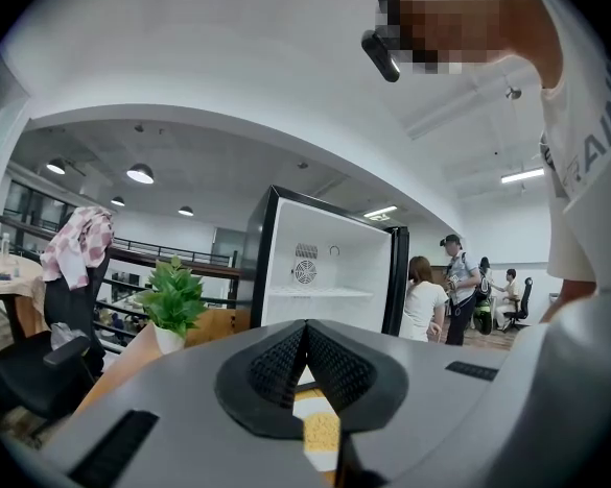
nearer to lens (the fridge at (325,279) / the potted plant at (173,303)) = The potted plant.
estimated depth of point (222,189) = 3.4 metres.
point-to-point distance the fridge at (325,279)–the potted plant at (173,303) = 0.5 metres.
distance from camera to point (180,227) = 3.7 metres.
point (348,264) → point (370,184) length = 1.5 metres.
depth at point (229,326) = 0.6 metres.
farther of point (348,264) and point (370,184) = Point (370,184).
